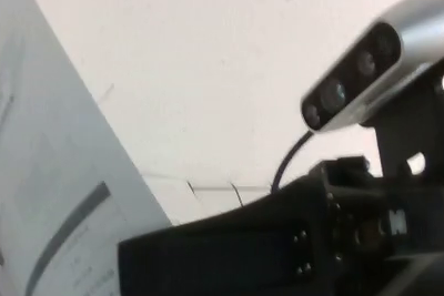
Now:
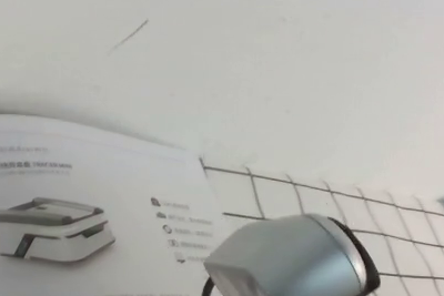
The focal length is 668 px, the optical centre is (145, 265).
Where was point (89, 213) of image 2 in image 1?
hidden
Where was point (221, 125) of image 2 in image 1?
[201, 151]
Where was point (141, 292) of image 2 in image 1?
hidden
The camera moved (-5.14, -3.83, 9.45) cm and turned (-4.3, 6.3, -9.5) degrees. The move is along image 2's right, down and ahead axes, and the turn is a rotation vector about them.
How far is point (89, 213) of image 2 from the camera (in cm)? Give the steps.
Same point in image 1: hidden, so can't triangulate
Depth ~ 42.8 cm
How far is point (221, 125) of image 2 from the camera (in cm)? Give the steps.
Same point in image 1: (201, 151)
Lens distortion: small
Corrected for the turn = (201, 151) rotated by (4.3, -6.3, 9.5) degrees = (150, 104)
Disparity in x = 150 - 221 = -71 px
Pixels from centre = 150 - 145 = 5 px
Depth = (focal length * move right - pixels from centre * move ahead) / disparity = (668 * (-5.14) - 5 * 9.45) / (-71) = (-3433.52 - 47.25) / (-71) = -3480.77 / (-71) = 49.0 cm
